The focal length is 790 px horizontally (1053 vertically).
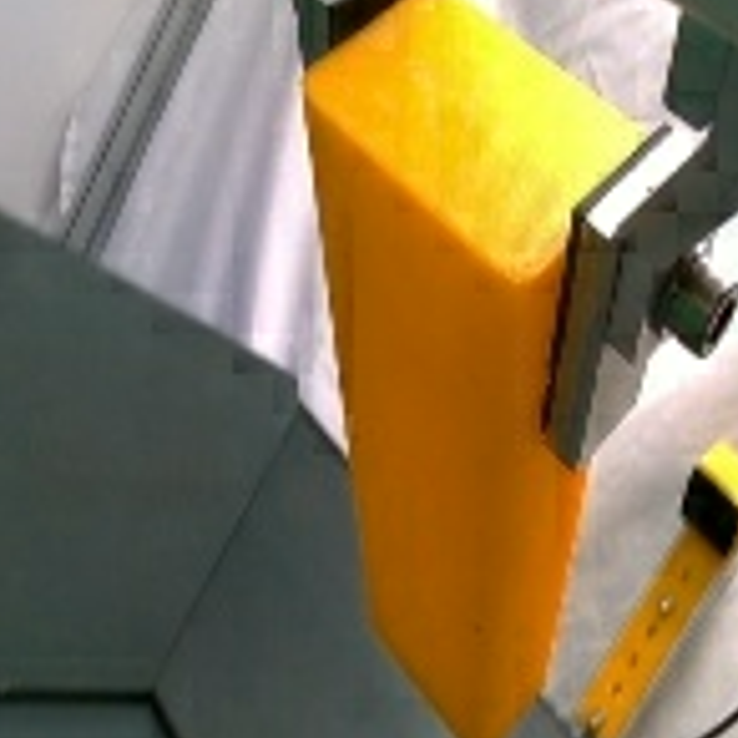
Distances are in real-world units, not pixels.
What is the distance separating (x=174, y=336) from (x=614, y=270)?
0.503 m

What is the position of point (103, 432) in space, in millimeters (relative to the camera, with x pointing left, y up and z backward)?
(168, -31, -515)

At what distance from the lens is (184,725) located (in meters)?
0.507

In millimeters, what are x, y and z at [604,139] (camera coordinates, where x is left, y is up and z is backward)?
(-35, 26, -119)

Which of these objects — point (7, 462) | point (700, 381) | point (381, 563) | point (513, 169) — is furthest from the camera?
point (700, 381)

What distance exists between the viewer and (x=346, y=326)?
154 mm

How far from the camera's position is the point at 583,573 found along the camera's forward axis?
2.022 feet

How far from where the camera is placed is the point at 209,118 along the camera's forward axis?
3.203 ft

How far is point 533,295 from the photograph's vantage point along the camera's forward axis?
0.360 ft

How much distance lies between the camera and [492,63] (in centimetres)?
13.0

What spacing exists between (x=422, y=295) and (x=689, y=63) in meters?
0.048

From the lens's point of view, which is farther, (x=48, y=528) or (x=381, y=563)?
(x=48, y=528)

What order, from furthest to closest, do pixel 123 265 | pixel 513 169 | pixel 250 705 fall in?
pixel 123 265
pixel 250 705
pixel 513 169

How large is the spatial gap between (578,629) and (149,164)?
0.693 meters

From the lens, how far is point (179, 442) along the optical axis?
1.863 ft

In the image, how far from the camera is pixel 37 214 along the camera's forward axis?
106.8 centimetres

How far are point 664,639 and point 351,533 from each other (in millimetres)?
235

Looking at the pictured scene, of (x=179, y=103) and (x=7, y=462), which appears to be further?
(x=179, y=103)

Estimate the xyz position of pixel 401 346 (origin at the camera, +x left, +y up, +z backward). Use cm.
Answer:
(-0.6, 0.3, -14.0)

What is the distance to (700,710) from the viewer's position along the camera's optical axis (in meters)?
0.558

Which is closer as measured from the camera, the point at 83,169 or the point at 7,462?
the point at 7,462

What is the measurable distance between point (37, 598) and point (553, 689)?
37.9 centimetres

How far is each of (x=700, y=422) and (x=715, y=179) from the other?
0.541 meters
